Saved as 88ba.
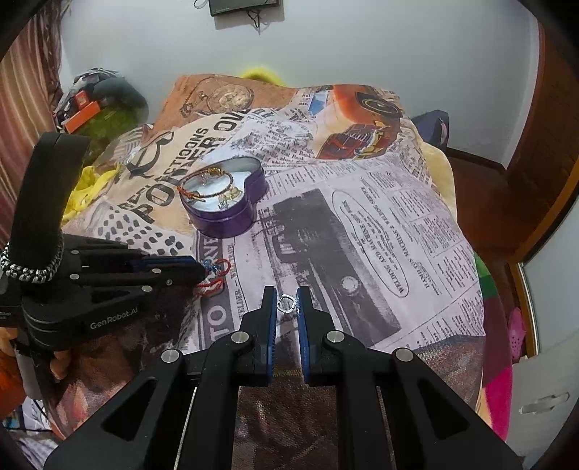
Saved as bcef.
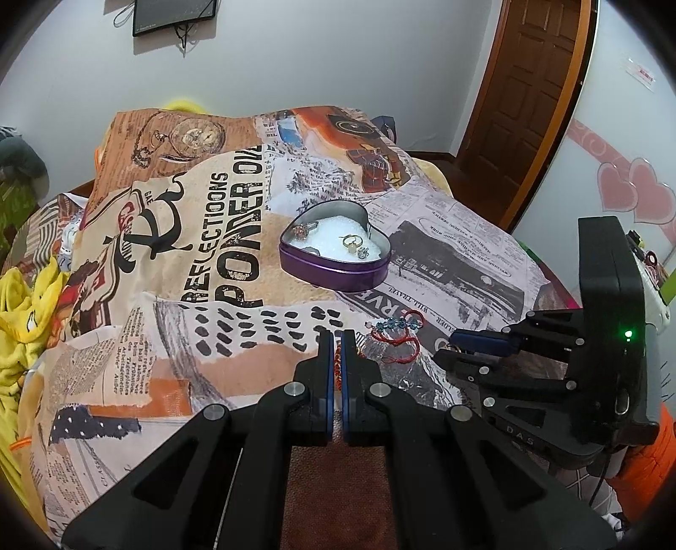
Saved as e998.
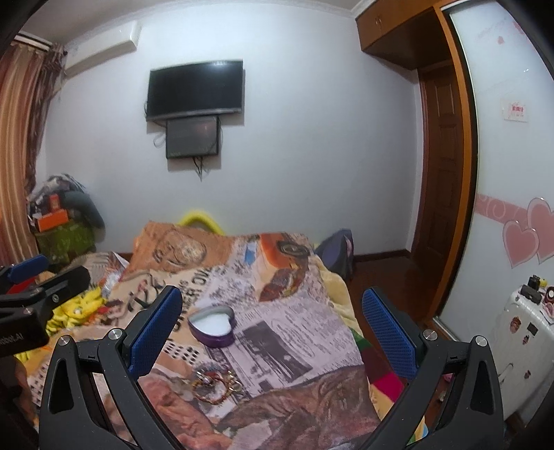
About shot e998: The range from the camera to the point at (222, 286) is 53.5 centimetres.
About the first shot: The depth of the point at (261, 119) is 35.4 centimetres.
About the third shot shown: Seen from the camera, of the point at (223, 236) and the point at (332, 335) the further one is the point at (223, 236).
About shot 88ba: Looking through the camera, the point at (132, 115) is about 126.8 centimetres away.
